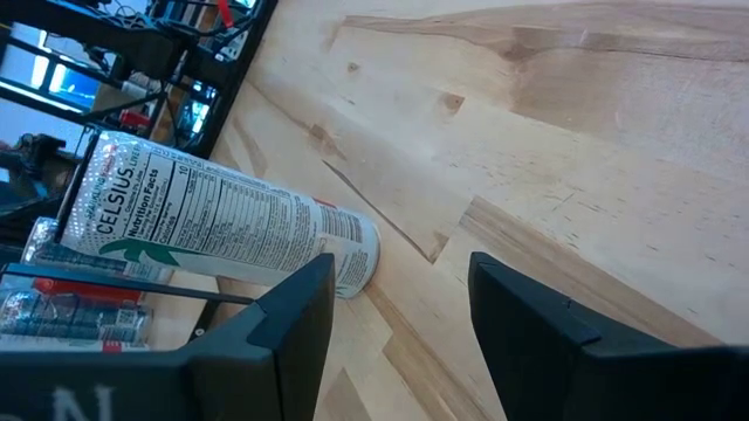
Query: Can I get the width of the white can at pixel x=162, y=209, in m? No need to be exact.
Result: 0.05m
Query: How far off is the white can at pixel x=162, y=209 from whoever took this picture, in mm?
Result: 163mm
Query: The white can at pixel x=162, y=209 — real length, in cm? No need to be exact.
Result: 16cm
